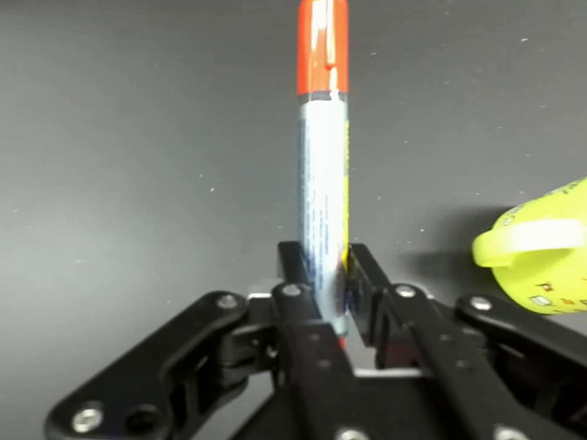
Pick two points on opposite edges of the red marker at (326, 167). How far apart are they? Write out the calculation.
Real size ~ 1.7 cm
Opposite edges: (300, 167), (347, 167)
Size in pixels = 347 - 300 = 47 px
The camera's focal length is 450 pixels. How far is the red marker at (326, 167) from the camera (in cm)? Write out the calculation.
Depth = focal length * real size / size in pixels = 450 * 1.7 / 47 = 16.3 cm
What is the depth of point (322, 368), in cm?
8.9
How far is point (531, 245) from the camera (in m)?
0.262
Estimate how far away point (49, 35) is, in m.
0.335
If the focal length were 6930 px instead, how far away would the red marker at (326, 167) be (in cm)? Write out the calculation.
Depth = focal length * real size / size in pixels = 6930 * 1.7 / 47 = 250.7 cm
